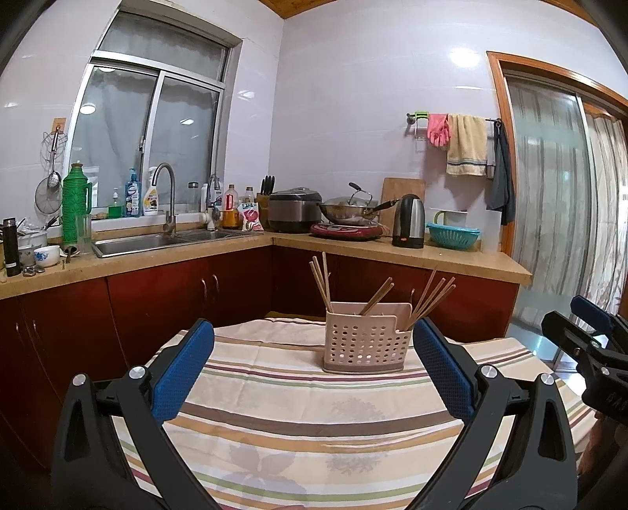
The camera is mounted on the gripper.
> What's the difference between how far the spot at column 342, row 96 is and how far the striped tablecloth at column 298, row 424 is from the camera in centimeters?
111.6 centimeters
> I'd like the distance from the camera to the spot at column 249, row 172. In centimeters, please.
170.0 centimeters
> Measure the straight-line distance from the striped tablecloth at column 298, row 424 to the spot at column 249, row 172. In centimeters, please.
169.7 centimeters
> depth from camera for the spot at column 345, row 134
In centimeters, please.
148.7 centimeters
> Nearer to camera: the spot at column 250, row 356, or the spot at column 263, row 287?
The spot at column 250, row 356
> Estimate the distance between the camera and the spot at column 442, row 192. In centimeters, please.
122.3 centimeters
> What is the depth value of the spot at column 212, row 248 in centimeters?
86.2 centimeters
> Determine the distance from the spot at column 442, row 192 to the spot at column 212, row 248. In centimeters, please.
122.7 centimeters
